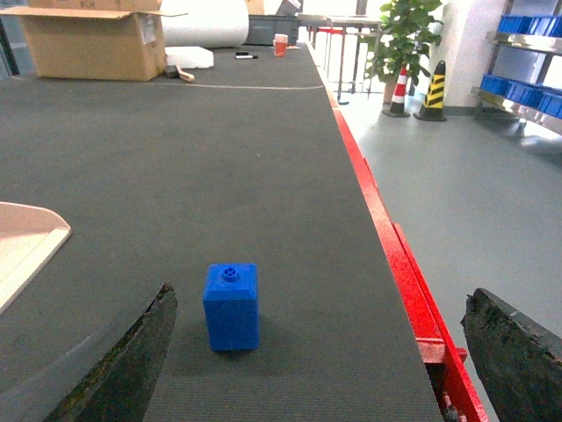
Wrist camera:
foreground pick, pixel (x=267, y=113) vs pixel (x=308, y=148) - pixel (x=308, y=148)
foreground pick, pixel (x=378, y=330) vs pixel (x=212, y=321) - pixel (x=212, y=321)
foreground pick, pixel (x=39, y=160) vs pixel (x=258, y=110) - pixel (x=39, y=160)
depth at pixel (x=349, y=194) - 62.1 cm
